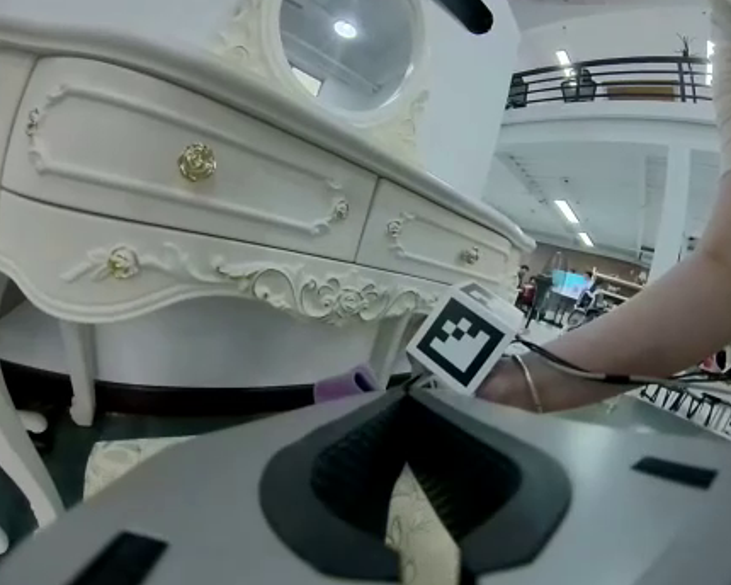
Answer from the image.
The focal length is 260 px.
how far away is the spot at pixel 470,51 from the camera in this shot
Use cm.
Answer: That's 70.7 cm.
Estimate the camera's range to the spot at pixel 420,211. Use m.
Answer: The depth is 0.353 m.
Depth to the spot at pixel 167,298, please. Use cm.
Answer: 21.9 cm or so.
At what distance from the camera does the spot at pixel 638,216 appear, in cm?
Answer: 274.3 cm.
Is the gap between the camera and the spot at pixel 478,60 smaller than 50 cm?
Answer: no
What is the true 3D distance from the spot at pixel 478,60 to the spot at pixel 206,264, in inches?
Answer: I'd say 48.3 in.
